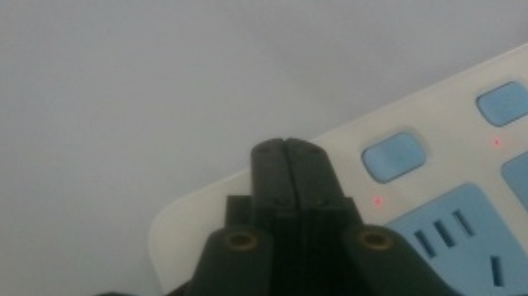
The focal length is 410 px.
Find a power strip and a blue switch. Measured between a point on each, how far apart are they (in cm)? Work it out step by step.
Power strip: pixel (496, 166), depth ≈ 12.0 cm
Blue switch: pixel (508, 103), depth ≈ 12.8 cm
Difference across the image ≈ 2.1 cm
Depth difference = 12.8 - 12.0 = 0.8 cm
Distance = √(difference across the image² + depth difference²) = √(2.1² + 0.8²) = 2.2 cm
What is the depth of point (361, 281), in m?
0.06
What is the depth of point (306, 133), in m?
0.16
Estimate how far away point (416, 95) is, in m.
0.13
